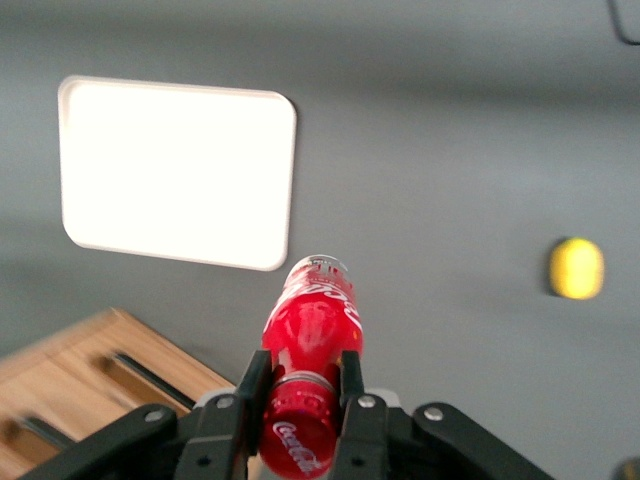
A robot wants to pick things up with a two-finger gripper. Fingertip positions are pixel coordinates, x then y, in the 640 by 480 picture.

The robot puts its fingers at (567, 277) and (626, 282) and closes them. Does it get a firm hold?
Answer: No

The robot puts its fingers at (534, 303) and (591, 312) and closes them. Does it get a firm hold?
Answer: No

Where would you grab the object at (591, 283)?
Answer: [[538, 269], [602, 266]]

